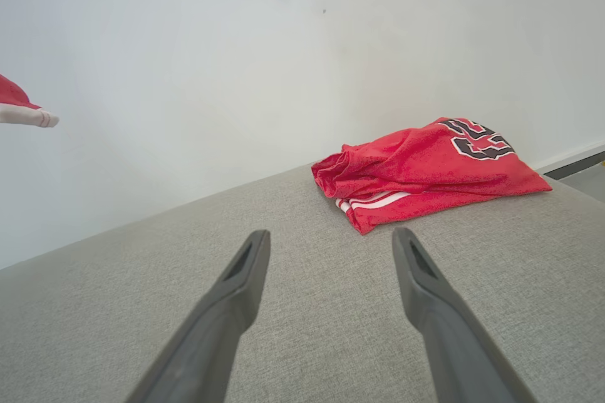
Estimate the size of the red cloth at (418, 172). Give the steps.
Actual size ≈ 19.6 cm
Edge pixels: (325, 194), (513, 150)
Size in the image = √((513 - 325)² + (194 - 150)²) = 193 px
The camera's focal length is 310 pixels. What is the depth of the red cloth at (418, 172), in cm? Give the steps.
Depth = focal length × actual size / size in the image = 310 × 19.6 / 193 = 31.5 cm
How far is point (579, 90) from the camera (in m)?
0.745
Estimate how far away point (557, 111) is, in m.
0.754
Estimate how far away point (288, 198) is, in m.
0.374
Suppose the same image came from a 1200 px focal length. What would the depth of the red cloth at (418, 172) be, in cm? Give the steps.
Depth = focal length × actual size / size in the image = 1200 × 19.6 / 193 = 121.9 cm
